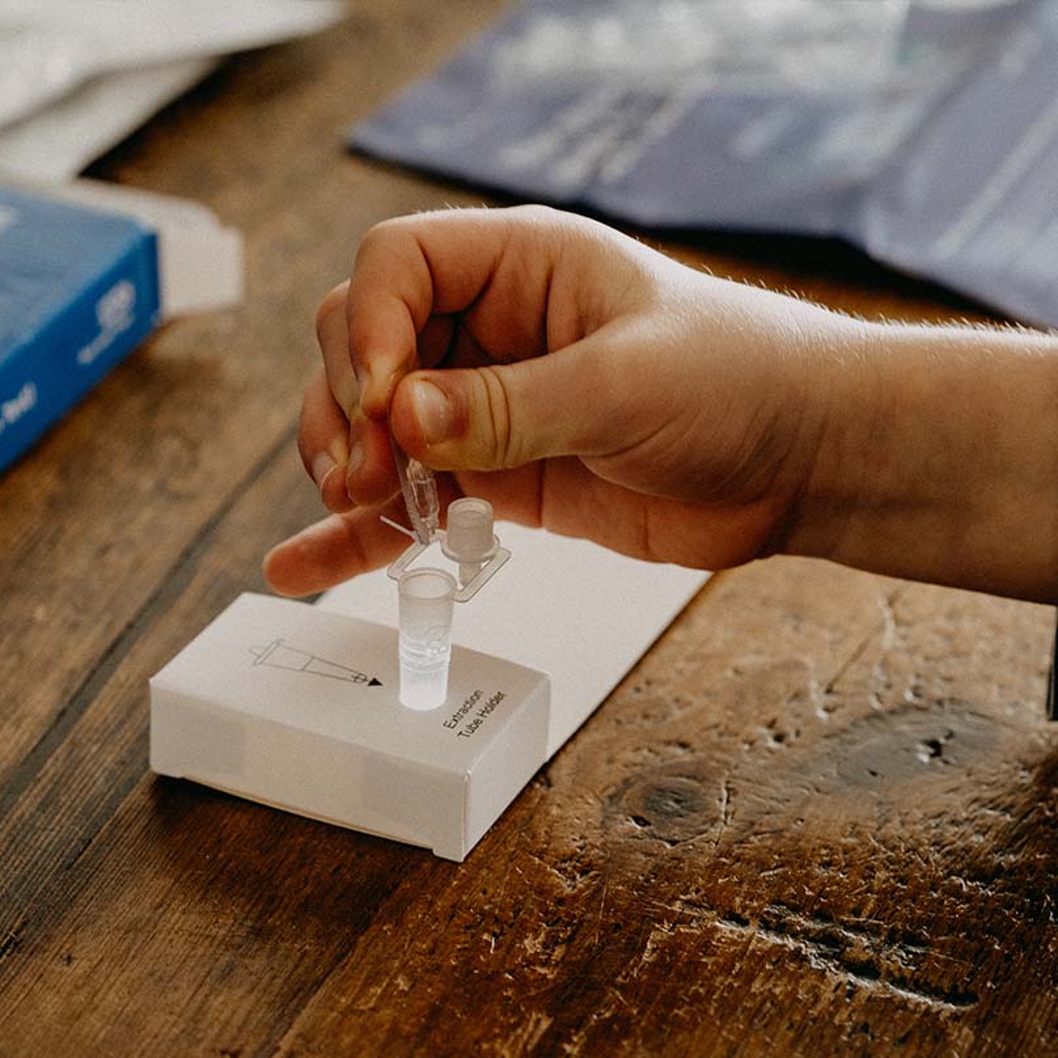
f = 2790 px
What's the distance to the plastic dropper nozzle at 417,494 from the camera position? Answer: 54.4 centimetres
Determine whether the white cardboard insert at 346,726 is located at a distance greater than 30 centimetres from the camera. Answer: yes
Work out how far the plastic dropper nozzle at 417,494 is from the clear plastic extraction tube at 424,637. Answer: 4.0 centimetres
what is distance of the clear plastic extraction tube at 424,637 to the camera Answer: 51.5 centimetres
